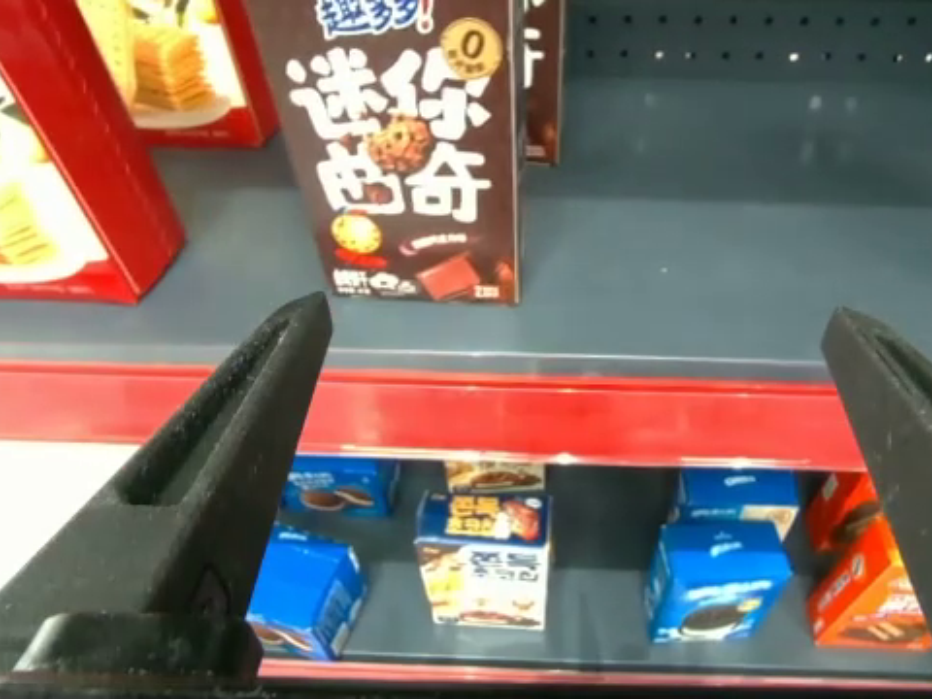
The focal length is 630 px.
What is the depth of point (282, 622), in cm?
54.4
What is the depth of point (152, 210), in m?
0.312
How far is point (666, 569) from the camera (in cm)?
54.0
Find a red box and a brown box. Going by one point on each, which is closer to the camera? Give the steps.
Red box: pixel (41, 216), depth ~ 27.0 cm
Brown box: pixel (395, 80), depth ~ 22.9 cm
Comparison: 22.9 < 27.0
Closer to the camera: brown box
